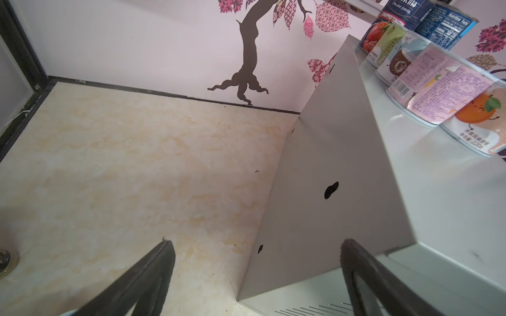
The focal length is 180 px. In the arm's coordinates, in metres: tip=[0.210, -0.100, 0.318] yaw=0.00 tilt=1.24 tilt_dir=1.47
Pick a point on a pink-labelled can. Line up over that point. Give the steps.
Pink-labelled can: pixel (441, 81)
Spot straight below the gripper: (200, 307)
Error right in the image ~ 0.189 m
Error up in the image ~ 0.153 m
Image right, in the arm's axes = (cos(yaw), sin(yaw)) = (cos(0.00), sin(0.00)) = (1.000, 0.000)
Image up, in the arm's axes = (-sin(yaw), cos(yaw)) = (0.000, 1.000)
Move = error right * image right + error up * image up = 0.189 * (1.000, 0.000) + 0.153 * (0.000, 1.000) = (0.189, 0.153) m
Goal = tip + move = (0.210, -0.100) + (0.189, 0.153) = (0.399, 0.053) m
Length of the move = sqrt(0.189**2 + 0.153**2) = 0.243 m
Lined up already (within 0.02 m)? 0.243 >= 0.02, so no
